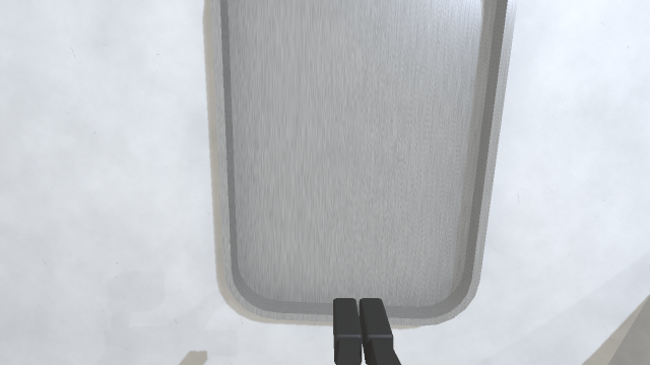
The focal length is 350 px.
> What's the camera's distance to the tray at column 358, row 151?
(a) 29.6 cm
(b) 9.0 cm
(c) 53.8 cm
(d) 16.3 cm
a
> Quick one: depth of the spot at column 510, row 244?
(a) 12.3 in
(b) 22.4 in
a
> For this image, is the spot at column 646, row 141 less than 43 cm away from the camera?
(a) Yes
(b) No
a
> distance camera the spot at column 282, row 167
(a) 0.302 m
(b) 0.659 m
a
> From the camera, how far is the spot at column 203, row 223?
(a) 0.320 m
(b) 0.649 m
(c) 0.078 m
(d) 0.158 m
a
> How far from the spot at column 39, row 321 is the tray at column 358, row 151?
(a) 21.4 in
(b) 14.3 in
b
